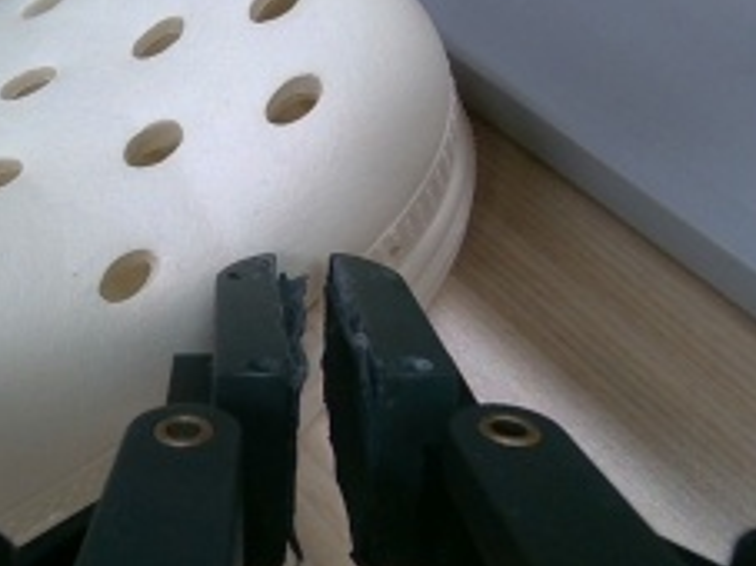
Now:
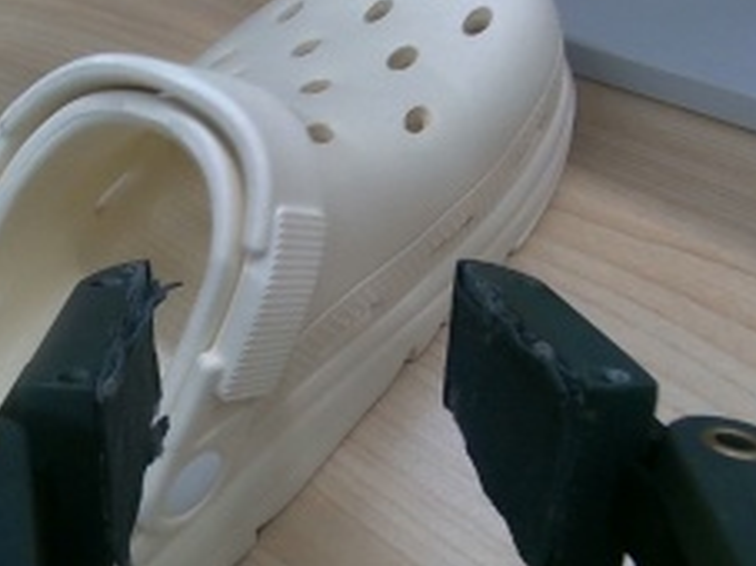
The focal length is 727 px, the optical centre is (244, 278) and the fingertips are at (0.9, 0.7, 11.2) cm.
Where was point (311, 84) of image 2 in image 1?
out of view
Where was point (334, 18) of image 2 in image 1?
[95, 34]
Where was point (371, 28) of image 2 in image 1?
[135, 70]
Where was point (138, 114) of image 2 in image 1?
out of view
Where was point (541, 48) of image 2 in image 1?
[394, 156]
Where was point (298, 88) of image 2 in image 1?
out of view
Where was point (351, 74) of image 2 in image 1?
[62, 160]
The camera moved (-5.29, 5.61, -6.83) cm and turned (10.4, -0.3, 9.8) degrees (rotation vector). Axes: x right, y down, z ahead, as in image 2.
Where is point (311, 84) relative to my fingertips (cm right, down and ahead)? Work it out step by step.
Match in image 1: out of view, so can't triangulate
Depth ≈ 17.7 cm
Right of the camera = (x - centre x) · depth / focal length = (311 - 244) · 17.7 / 727 = 1.6 cm
Down from the camera = (y - centre y) · depth / focal length = (84 - 278) · 17.7 / 727 = -4.7 cm
From the fingertips = (right, down, depth) - fingertips = (1.6, -4.7, 17.7) - (0.9, 0.7, 11.2) = (0.7, -5.4, 6.5) cm
Would closing now pinch that exact spot? no
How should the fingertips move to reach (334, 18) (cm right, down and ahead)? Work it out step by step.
Match in image 1: (95, 34)
Lens distortion: small
Without the rotation = (95, 34) rotated by (-10.4, 0.3, -9.8) degrees = (78, 200)
Parallax in x = 78 - 334 = -256 px
Pixels from centre = 78 - 244 = -166 px
Depth = (focal length · move right - pixels from centre · move ahead) / parallax = (727 · (-5.29) - (-166) · (-6.83)) / (-256) = (-3845.83 - 1133.78) / (-256) = -4979.61 / (-256) = 19.5 cm
Right of the camera = (x - centre x) · depth / focal length = (334 - 244) · 19.5 / 727 = 2.4 cm
Down from the camera = (y - centre y) · depth / focal length = (18 - 278) · 19.5 / 727 = -7.0 cm
From the fingertips = (right, down, depth) - fingertips = (2.4, -7.0, 19.5) - (0.9, 0.7, 11.2) = (1.5, -7.7, 8.3) cm
Would closing now pinch that exact spot? no
